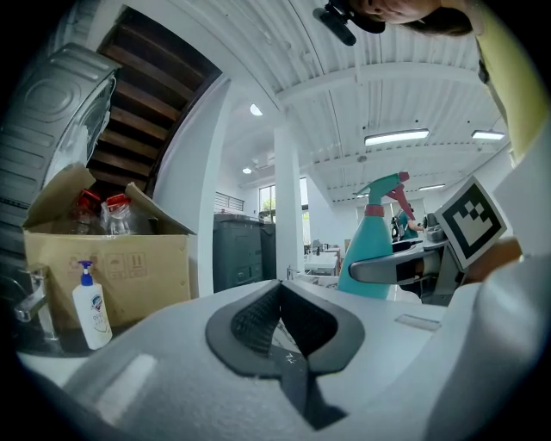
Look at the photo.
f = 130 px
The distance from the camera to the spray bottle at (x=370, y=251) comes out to fifteen centimetres.
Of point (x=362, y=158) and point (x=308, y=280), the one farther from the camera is point (x=362, y=158).
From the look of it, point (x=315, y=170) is two hundred ninety-six centimetres from the camera.
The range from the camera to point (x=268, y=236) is one hundred fifty-seven centimetres.
